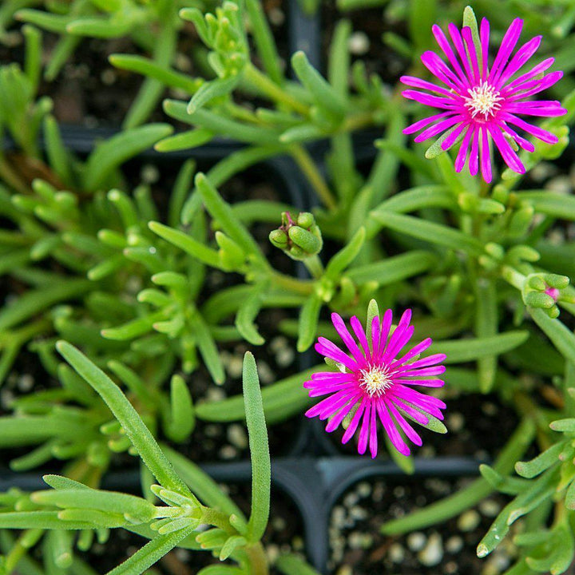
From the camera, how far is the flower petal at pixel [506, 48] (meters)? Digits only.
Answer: 0.289
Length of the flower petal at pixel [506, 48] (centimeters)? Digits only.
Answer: 1.8
